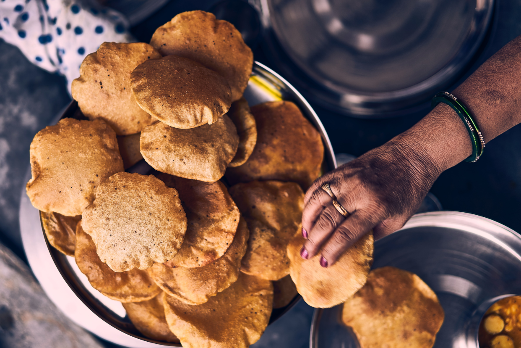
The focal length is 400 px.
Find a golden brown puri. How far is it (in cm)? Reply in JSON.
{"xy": [135, 222], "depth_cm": 36.8}
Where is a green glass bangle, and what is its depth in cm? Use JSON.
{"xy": [466, 122], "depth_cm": 38.9}
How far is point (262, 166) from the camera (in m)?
0.436
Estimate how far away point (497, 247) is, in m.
0.436
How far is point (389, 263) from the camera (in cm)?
45.2
